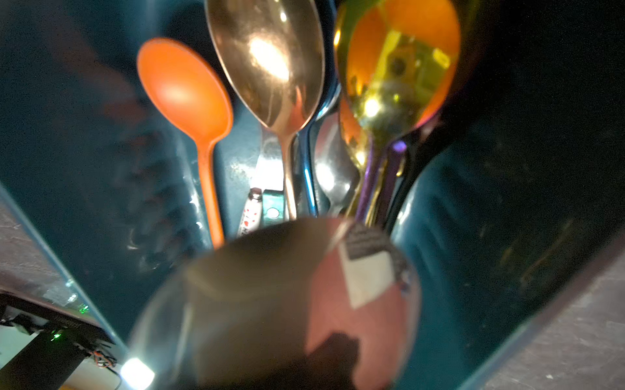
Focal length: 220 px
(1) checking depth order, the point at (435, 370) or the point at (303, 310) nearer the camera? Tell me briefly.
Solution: The point at (303, 310).
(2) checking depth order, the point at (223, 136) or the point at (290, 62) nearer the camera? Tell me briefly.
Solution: The point at (290, 62).
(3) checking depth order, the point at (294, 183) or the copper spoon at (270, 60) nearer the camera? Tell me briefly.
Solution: The copper spoon at (270, 60).
